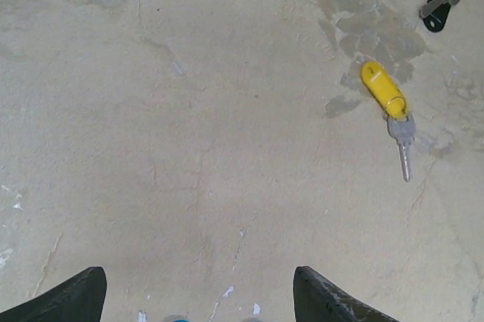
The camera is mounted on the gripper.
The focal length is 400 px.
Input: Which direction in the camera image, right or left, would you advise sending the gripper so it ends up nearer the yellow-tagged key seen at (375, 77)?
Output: Right
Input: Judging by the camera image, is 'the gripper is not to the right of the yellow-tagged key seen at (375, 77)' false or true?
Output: True
